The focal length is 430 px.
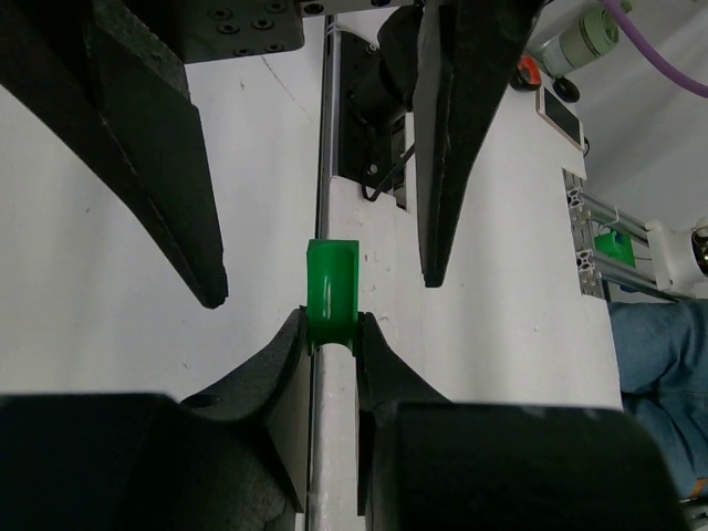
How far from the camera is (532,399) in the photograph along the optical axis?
587 mm

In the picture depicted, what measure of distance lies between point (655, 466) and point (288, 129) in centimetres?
45.3

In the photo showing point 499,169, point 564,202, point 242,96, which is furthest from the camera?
point 564,202

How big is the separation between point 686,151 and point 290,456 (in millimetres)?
1516

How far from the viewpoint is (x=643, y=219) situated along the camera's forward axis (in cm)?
96.2

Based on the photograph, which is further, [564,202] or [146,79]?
[564,202]

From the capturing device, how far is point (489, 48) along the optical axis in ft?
0.263

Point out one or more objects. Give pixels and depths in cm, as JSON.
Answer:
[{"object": "small dark green lego", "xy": [332, 285], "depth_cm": 13.1}]

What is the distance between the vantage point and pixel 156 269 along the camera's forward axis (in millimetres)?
337

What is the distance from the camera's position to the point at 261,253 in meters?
0.394

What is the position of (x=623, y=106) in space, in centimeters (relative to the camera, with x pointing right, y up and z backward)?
(67.5, 40.3, -106.7)

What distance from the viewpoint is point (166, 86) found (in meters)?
0.112

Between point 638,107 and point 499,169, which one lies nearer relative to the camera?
point 499,169

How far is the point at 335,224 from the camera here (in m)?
0.449

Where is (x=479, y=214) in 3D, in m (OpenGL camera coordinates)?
(0.181, 0.077, -0.618)

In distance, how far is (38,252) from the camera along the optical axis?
0.294 m

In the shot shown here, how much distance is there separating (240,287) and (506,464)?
0.360 meters

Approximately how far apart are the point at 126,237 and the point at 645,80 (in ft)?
3.759
